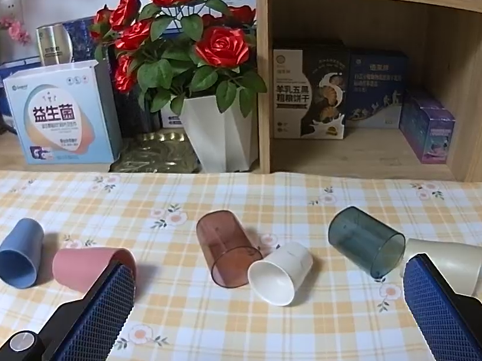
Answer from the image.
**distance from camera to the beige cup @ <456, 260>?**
roughly 40.5 cm

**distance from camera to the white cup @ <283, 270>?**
roughly 40.6 cm

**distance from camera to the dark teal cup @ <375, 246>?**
roughly 43.8 cm

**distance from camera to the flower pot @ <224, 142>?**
roughly 68.3 cm

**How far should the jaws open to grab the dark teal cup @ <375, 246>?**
roughly 6.5 cm

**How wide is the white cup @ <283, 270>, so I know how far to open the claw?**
roughly 5.6 cm

